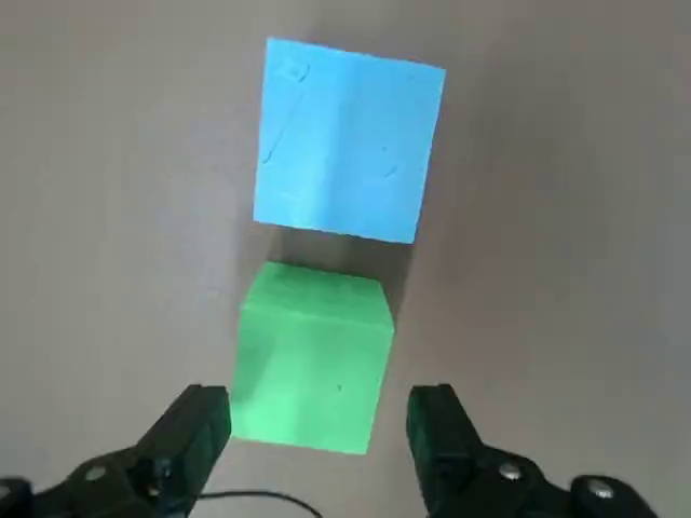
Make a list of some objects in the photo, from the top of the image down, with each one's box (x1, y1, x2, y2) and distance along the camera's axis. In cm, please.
blue cube: [254, 39, 445, 243]; 14.3 cm
green cube: [231, 262, 394, 454]; 16.5 cm

